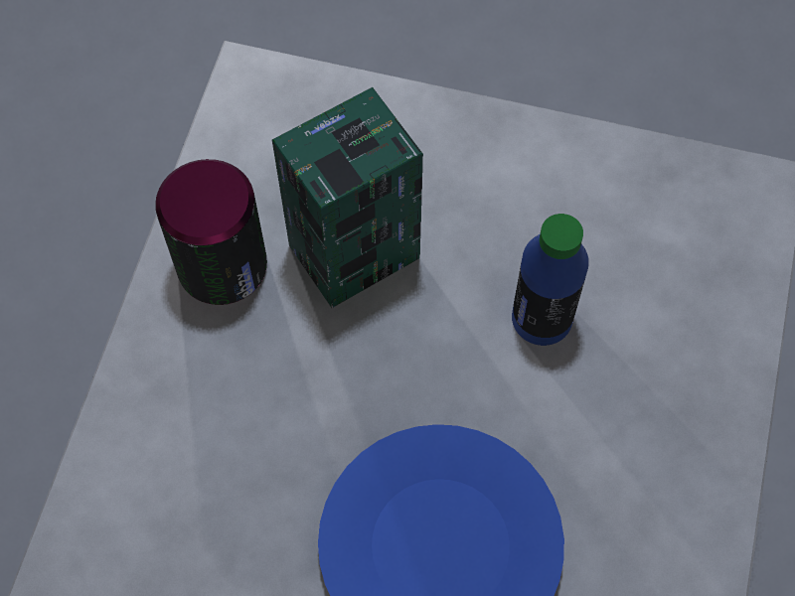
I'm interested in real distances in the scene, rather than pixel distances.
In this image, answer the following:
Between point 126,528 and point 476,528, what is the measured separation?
0.855 feet

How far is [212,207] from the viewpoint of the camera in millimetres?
955

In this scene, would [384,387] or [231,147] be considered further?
[231,147]

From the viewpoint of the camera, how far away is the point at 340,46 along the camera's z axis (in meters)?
1.987

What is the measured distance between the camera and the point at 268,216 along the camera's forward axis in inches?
42.44

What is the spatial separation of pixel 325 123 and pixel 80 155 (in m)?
1.063

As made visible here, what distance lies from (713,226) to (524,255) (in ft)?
0.701

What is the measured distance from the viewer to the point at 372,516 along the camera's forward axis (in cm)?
95.9

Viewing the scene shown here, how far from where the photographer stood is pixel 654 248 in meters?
1.064

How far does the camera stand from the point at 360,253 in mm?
989

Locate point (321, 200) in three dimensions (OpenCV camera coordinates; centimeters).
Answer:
(-5.3, -6.8, 89.8)

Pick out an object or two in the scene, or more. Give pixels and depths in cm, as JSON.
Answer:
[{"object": "bottle", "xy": [551, 281], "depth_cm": 93.2}, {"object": "can", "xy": [213, 230], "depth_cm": 94.6}]

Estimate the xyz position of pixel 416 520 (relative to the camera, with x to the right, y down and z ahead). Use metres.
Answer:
(0.014, 0.165, 0.960)

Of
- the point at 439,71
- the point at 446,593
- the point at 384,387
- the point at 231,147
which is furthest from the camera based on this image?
the point at 439,71

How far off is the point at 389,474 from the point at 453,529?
0.063 metres

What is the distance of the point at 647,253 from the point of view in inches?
41.81

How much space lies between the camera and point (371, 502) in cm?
96.1

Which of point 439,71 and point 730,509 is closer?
point 730,509
